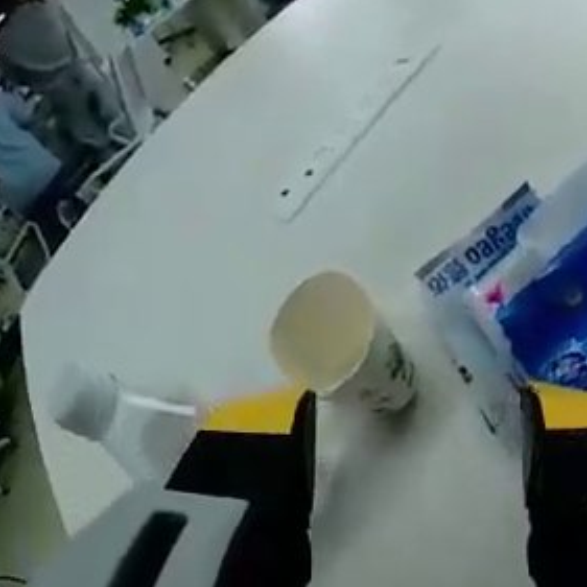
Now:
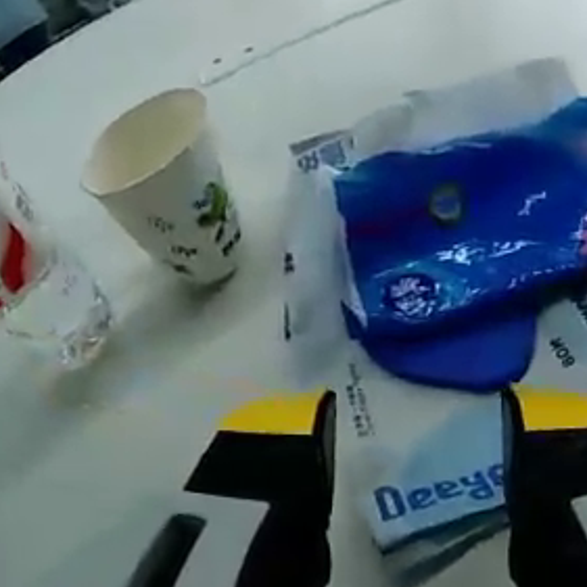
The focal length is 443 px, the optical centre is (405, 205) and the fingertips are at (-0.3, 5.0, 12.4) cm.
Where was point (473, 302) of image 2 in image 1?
out of view
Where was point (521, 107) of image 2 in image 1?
out of view
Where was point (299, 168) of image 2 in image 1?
[432, 290]
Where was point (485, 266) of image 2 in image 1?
out of view
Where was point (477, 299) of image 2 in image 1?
out of view
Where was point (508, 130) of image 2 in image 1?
out of view
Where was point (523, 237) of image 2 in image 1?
out of view
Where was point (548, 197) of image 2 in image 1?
out of view
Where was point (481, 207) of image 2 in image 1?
out of view
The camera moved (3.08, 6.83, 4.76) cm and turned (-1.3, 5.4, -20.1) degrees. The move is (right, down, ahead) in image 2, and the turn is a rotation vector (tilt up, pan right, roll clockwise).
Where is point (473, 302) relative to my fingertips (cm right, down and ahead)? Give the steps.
In image 1: out of view, so can't triangulate
Estimated depth ≈ 16.6 cm
Right of the camera ≈ 2.6 cm
Down from the camera ≈ 3.8 cm
Offset = (right, down, depth) − fingertips = (2.6, 3.8, 16.6) − (-0.3, 5.0, 12.4) = (2.9, -1.2, 4.2) cm
Between the fingers? no
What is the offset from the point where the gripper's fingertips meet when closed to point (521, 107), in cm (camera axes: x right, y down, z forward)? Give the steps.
In image 1: out of view, so can't triangulate
Estimated depth ≈ 19.2 cm
Right of the camera ≈ 5.2 cm
Down from the camera ≈ -4.4 cm
Offset = (right, down, depth) − fingertips = (5.2, -4.4, 19.2) − (-0.3, 5.0, 12.4) = (5.5, -9.4, 6.8) cm
Between the fingers? no
